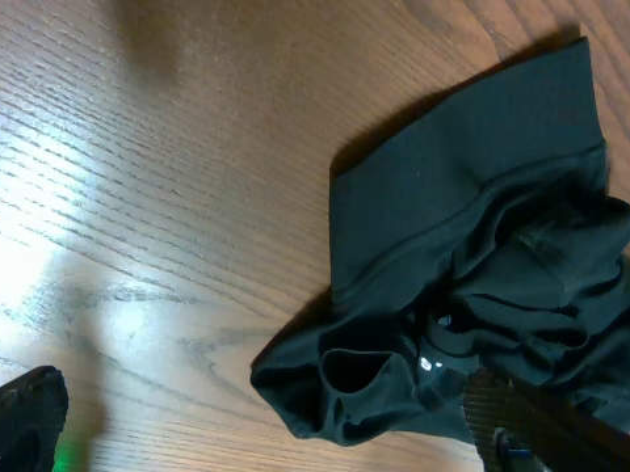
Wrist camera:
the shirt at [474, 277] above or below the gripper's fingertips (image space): above
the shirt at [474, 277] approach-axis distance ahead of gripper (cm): 15.9
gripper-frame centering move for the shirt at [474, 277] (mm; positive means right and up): 132, -69
